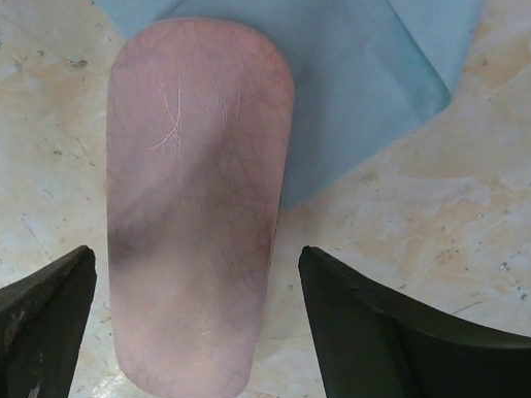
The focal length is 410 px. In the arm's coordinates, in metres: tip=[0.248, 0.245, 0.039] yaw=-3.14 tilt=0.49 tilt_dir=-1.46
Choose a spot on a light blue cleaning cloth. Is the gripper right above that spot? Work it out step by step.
Light blue cleaning cloth: at (369, 25)
Where the gripper would land: (200, 254)
Error right in the image: about 0.057 m
Error up in the image: about 0.080 m
Image right, in the arm's axes = (cos(yaw), sin(yaw)) = (cos(-3.14), sin(-3.14)) = (-1.000, -0.002)
Image up, in the arm's axes = (-sin(yaw), cos(yaw)) = (0.002, -1.000)
Move = error right * image right + error up * image up = 0.057 * (-1.000, -0.002) + 0.080 * (0.002, -1.000) = (-0.057, -0.080) m
Goal = tip + move = (0.248, 0.245) + (-0.057, -0.080) = (0.191, 0.165) m
Length of the move = sqrt((-0.057)^2 + (-0.080)^2) = 0.098 m
Lined up (within 0.02 m)? 0.098 >= 0.02, so no
